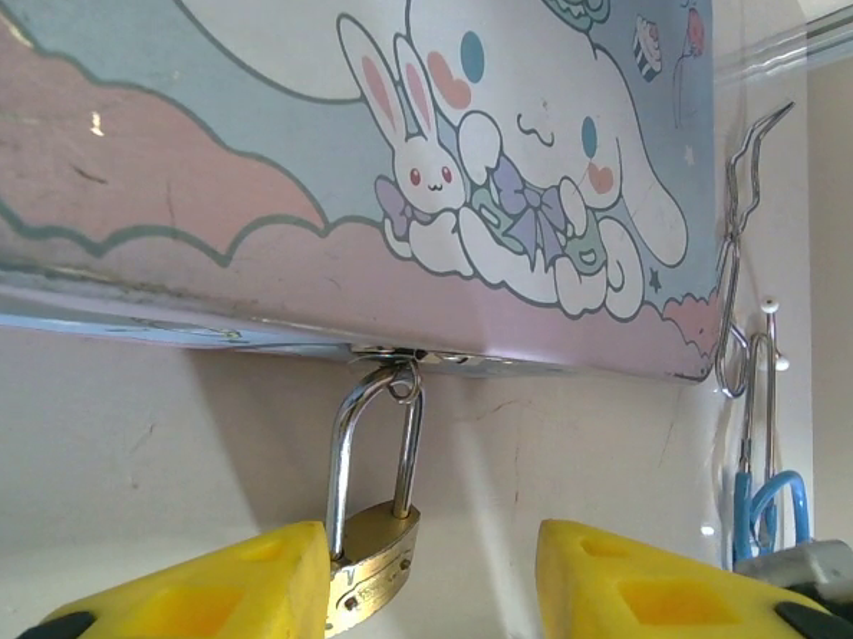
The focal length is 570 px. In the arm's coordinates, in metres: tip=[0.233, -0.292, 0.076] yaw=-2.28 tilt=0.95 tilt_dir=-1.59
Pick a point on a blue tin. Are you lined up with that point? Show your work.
Blue tin: pixel (250, 183)
Spot straight below the gripper: (247, 503)
Offset right in the picture ≈ -0.040 m
Offset up in the picture ≈ 0.048 m
Picture right, in the arm's axes = (cos(yaw), sin(yaw)) = (cos(-2.28), sin(-2.28)) = (-0.651, -0.759)
Picture up, in the arm's axes = (-sin(yaw), cos(yaw)) = (0.759, -0.651)
Move = offset right * picture right + offset up * picture up = -0.040 * (-0.651, -0.759) + 0.048 * (0.759, -0.651) = (0.062, -0.001) m
Goal = tip + move = (0.233, -0.292) + (0.062, -0.001) = (0.295, -0.293) m
Length of the move = sqrt(0.062^2 + (-0.001)^2) = 0.062 m
Lined up (within 0.02 m)? 0.062 >= 0.02, so no
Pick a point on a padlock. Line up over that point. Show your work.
Padlock: pixel (372, 549)
Spot straight below the gripper: (247, 503)
Offset right in the picture ≈ 0.021 m
Offset up in the picture ≈ -0.011 m
Picture right, in the arm's axes = (cos(yaw), sin(yaw)) = (cos(-2.28), sin(-2.28)) = (-0.651, -0.759)
Picture up, in the arm's axes = (-sin(yaw), cos(yaw)) = (0.759, -0.651)
Move = offset right * picture right + offset up * picture up = 0.021 * (-0.651, -0.759) + (-0.011) * (0.759, -0.651) = (-0.022, -0.009) m
Goal = tip + move = (0.233, -0.292) + (-0.022, -0.009) = (0.211, -0.301) m
Length of the move = sqrt((-0.022)^2 + (-0.009)^2) = 0.024 m
Lined up before moving (within 0.02 m)? 0.024 >= 0.02, so no
